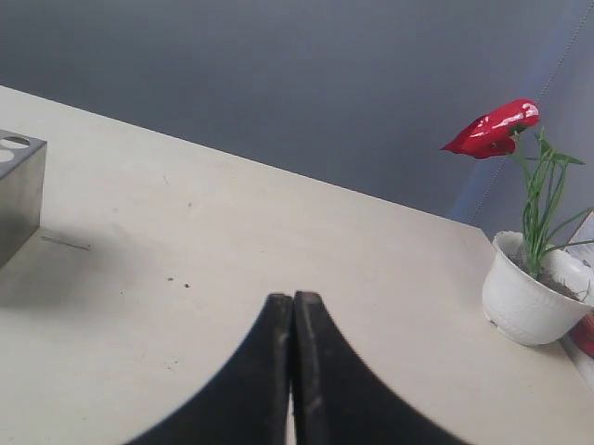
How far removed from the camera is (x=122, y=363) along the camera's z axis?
1.069 feet

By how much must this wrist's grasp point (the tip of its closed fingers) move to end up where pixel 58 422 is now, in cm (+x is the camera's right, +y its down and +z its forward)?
(-14.2, 10.0, 15.8)

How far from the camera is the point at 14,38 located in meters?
0.89

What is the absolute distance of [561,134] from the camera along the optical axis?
0.82 m

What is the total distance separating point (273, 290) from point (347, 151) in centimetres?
57.5

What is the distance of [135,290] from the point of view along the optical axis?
38.9cm

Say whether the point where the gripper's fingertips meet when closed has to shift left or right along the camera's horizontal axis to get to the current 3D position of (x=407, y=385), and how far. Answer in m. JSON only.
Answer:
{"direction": "right", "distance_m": 0.097}

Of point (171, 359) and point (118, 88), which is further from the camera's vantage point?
point (118, 88)

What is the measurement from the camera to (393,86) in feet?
2.96

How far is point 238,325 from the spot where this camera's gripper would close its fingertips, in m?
0.28

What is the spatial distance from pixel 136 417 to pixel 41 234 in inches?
8.02

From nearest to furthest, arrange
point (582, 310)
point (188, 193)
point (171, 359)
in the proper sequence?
point (171, 359) → point (582, 310) → point (188, 193)

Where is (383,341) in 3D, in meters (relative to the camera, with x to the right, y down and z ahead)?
(0.083, 0.130, 0.432)

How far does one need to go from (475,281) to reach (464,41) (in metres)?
0.50

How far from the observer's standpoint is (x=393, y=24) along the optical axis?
850 millimetres

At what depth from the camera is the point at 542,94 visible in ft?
2.94

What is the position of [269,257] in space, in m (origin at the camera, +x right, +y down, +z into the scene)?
(-0.028, 0.058, 0.490)

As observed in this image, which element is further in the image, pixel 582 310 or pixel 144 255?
pixel 582 310

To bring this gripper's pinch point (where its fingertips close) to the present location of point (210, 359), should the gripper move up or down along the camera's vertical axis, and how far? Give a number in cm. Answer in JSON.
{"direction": "down", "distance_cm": 8.8}

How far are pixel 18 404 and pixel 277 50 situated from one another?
0.74m

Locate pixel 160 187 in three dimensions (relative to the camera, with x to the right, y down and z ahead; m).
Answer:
(-0.160, -0.018, 0.542)

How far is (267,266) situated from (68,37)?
0.69m

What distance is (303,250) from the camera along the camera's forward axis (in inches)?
20.48

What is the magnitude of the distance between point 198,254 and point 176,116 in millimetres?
565

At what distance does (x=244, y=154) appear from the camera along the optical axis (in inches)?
38.76

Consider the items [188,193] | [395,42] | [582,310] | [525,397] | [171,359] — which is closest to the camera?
[171,359]
